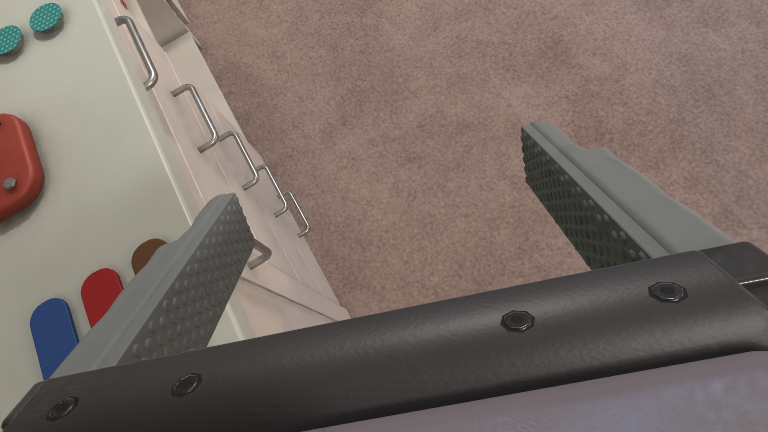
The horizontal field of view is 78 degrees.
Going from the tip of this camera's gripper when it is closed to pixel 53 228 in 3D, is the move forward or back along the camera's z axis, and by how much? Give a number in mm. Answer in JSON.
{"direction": "forward", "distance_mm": 211}

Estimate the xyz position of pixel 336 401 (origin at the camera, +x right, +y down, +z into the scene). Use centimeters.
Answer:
(-0.6, 2.4, 6.2)

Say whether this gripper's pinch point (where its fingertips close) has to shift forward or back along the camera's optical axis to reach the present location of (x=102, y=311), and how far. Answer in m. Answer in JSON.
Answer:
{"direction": "forward", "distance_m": 0.175}

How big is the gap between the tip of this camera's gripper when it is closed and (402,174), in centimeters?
114.8

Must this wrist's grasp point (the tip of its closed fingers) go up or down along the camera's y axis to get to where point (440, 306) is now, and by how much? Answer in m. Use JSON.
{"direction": "down", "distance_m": 0.025}

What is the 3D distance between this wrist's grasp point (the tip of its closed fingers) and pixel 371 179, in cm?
115.6

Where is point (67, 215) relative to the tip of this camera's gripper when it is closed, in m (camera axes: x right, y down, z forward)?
(-0.265, 0.011, 0.213)

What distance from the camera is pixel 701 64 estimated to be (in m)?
1.29

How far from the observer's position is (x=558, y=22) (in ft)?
4.61

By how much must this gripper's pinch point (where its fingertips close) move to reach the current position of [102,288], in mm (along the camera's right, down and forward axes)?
(-216, 67, 181)

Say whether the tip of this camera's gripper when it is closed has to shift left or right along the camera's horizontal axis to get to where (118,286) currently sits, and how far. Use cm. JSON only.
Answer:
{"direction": "left", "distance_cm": 20.3}

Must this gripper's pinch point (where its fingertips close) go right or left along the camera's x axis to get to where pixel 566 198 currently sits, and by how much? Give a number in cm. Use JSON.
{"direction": "right", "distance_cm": 5.4}

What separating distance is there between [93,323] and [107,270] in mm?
41

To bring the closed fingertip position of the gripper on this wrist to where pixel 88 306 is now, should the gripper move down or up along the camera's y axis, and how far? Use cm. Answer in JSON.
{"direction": "down", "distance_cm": 8.0}

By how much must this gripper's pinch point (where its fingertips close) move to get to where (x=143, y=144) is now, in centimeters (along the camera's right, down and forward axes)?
(-20.6, -5.1, 22.4)

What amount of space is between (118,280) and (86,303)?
0.03 metres

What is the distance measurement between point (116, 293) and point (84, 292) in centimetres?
2.8

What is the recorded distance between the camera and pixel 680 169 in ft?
3.96

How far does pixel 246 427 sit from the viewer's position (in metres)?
0.06

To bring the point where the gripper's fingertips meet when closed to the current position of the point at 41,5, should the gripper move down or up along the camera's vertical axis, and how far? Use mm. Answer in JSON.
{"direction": "up", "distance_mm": 200}
